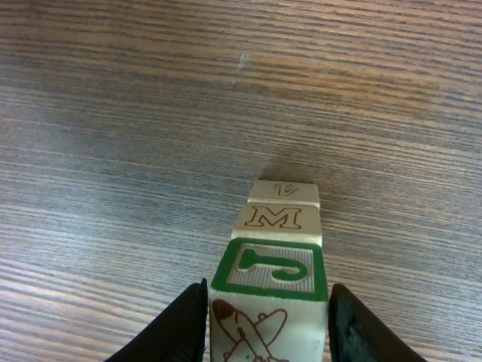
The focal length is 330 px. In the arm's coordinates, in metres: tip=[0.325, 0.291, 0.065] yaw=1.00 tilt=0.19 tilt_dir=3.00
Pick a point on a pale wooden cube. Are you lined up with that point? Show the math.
Pale wooden cube: pixel (267, 292)
Spot straight below the gripper: (267, 299)
Error right in the picture ≈ 0.001 m
Error up in the picture ≈ 0.013 m
Picture right, in the arm's axes = (cos(yaw), sin(yaw)) = (cos(1.00), sin(1.00)) = (0.540, 0.841)
Picture up, in the arm's axes = (-sin(yaw), cos(yaw)) = (-0.841, 0.540)
Move = error right × picture right + error up × picture up = 0.001 × (0.540, 0.841) + 0.013 × (-0.841, 0.540) = (-0.010, 0.008) m
Goal = tip + move = (0.325, 0.291) + (-0.010, 0.008) = (0.315, 0.299) m
Length of the move = √((-0.010)² + 0.008²) = 0.013 m
Lined up (within 0.02 m)? 0.013 < 0.02, so yes
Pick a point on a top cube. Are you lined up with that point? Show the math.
Top cube: pixel (269, 191)
Spot straight below the gripper: (267, 299)
Error right in the picture ≈ -0.004 m
Error up in the picture ≈ 0.016 m
Picture right, in the arm's axes = (cos(yaw), sin(yaw)) = (cos(1.00), sin(1.00)) = (0.540, 0.841)
Picture up, in the arm's axes = (-sin(yaw), cos(yaw)) = (-0.841, 0.540)
Move = error right × picture right + error up × picture up = -0.004 × (0.540, 0.841) + 0.016 × (-0.841, 0.540) = (-0.016, 0.005) m
Goal = tip + move = (0.325, 0.291) + (-0.016, 0.005) = (0.309, 0.296) m
Length of the move = √((-0.016)² + 0.005²) = 0.017 m
Lined up (within 0.02 m)? 0.017 < 0.02, so yes
